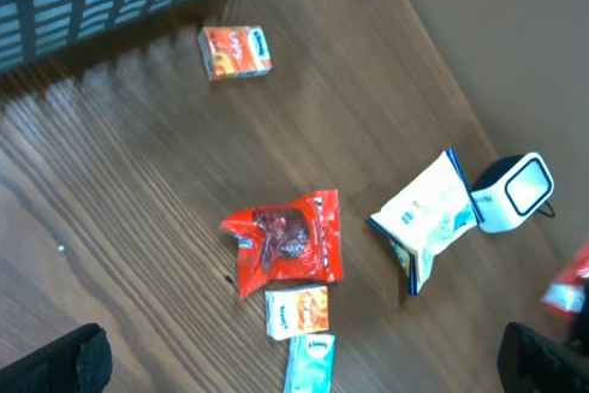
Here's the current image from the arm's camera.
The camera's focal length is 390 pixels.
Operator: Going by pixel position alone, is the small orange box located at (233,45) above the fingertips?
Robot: Yes.
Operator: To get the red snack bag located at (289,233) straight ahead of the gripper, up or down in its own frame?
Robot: Down.
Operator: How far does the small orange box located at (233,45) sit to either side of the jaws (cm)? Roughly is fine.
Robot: Left by 8 centimeters.
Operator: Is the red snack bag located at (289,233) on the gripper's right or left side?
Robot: Left.
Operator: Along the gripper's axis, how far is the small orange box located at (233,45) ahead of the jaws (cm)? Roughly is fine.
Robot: 40 centimeters.
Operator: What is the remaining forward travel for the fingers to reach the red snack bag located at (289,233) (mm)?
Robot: 299 millimeters.
